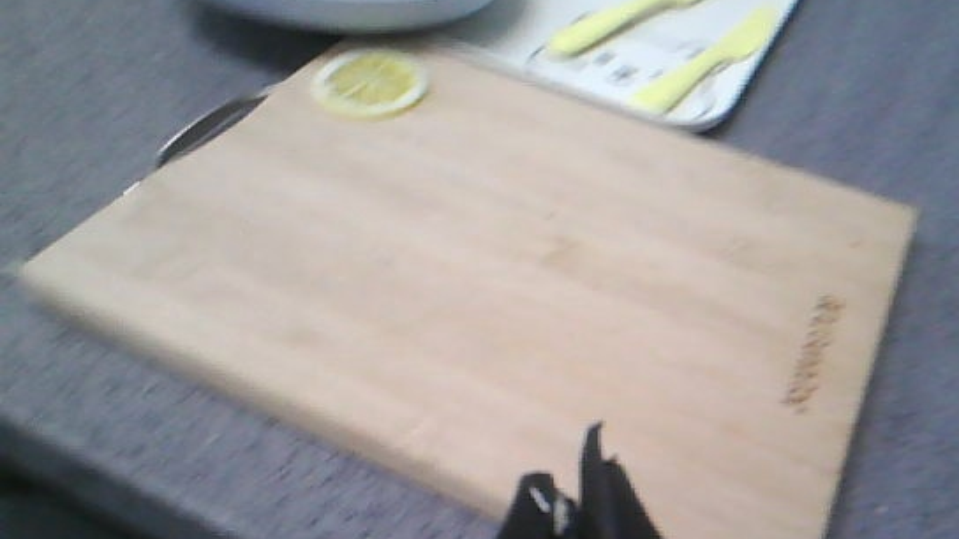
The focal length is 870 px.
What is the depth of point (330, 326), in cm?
34.5
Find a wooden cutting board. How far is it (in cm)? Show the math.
Location: (448, 284)
Endpoints: (219, 139), (851, 432)
Size in pixels = sqrt((851 - 219)^2 + (432 - 139)^2) = 697 px
Actual size ≈ 31.7 cm
Depth = focal length * actual size / size in pixels = 870 * 31.7 / 697 = 39.6 cm
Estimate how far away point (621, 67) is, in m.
0.536
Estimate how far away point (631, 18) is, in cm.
57.3
